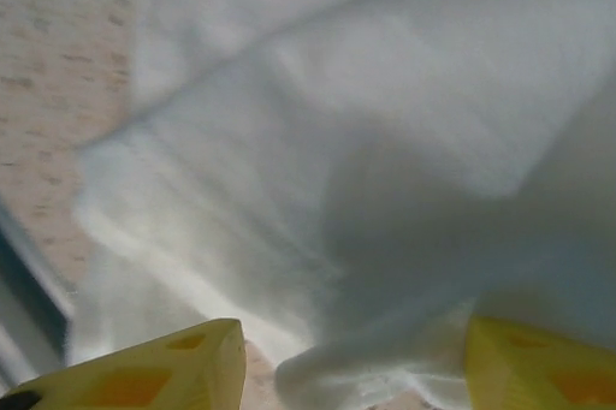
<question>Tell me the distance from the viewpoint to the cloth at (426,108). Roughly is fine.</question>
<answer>95 millimeters.</answer>
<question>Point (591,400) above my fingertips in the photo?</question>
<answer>No.</answer>
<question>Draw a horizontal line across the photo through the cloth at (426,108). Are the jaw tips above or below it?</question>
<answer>Below.</answer>
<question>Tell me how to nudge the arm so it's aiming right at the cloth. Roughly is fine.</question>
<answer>Right by 15 millimeters / up by 41 millimeters.</answer>
